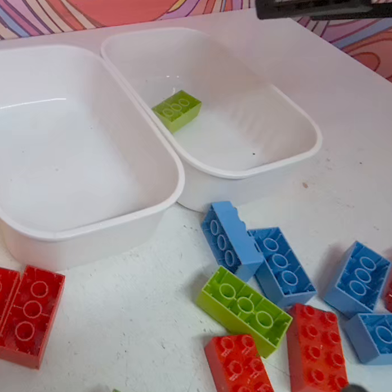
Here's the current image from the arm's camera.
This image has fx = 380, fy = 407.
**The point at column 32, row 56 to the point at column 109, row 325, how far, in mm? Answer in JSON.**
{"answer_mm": 283}

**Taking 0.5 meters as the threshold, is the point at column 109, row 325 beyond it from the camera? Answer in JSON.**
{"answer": false}

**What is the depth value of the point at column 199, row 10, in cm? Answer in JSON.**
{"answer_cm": 76.7}

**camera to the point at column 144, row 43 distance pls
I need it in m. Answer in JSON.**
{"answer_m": 0.488}

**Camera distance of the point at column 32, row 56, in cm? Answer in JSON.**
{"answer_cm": 39.0}

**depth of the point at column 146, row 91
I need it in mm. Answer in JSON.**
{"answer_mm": 507}

